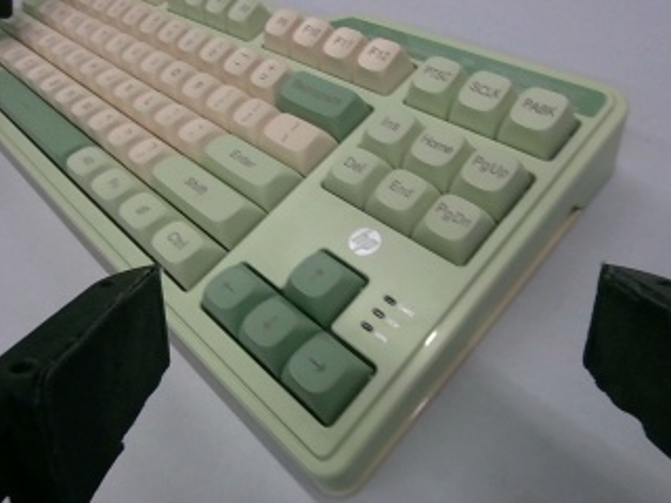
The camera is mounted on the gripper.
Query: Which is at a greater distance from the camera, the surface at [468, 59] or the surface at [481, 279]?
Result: surface at [468, 59]
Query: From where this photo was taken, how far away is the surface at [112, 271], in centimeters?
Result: 17.5
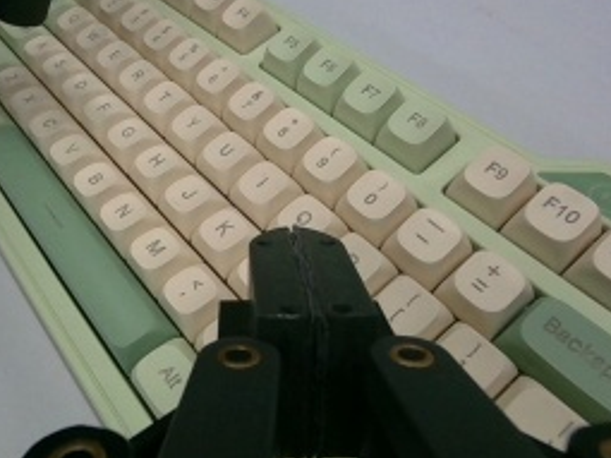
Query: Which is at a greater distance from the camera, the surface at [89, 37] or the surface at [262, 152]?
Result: surface at [89, 37]
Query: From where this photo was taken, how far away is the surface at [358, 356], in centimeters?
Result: 7.6
